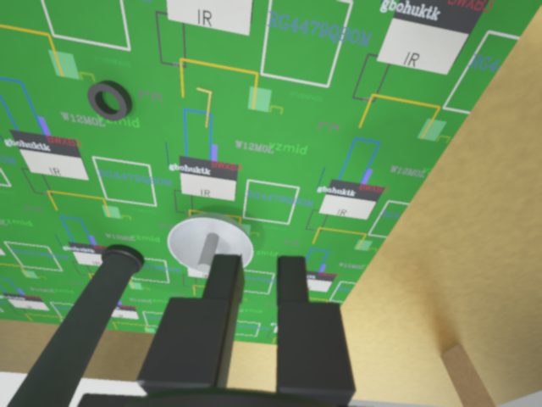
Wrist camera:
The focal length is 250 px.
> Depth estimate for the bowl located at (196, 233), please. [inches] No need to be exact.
21 inches
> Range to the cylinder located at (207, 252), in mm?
480 millimeters
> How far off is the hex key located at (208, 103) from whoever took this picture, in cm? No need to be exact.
36 centimeters
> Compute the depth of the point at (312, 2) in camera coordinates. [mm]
286 millimeters
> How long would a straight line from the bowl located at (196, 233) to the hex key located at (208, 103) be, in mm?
274 millimeters
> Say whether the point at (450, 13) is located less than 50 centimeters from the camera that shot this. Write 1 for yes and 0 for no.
1
